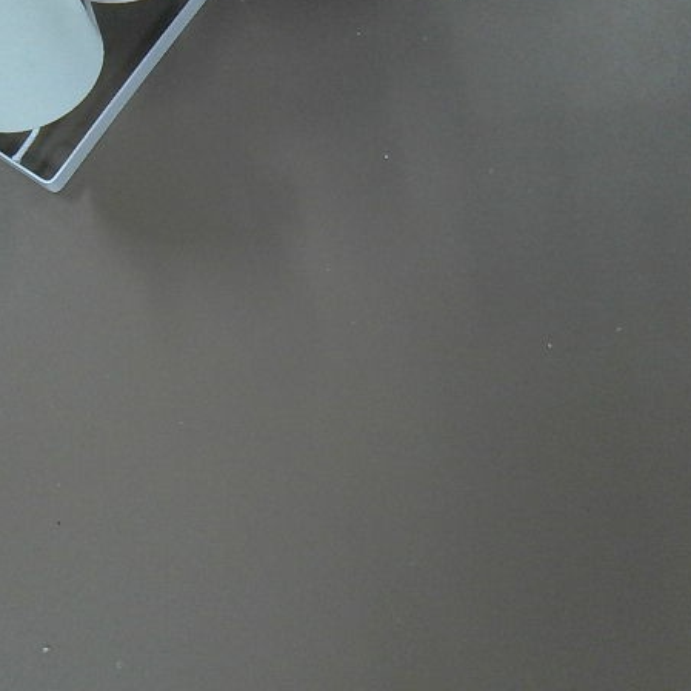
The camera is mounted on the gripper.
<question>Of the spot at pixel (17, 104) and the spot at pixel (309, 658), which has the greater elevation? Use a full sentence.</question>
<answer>Of the spot at pixel (17, 104) and the spot at pixel (309, 658), the spot at pixel (17, 104) is higher.</answer>
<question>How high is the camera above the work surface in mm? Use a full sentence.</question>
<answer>The lens's height over the work surface is 393 mm.</answer>
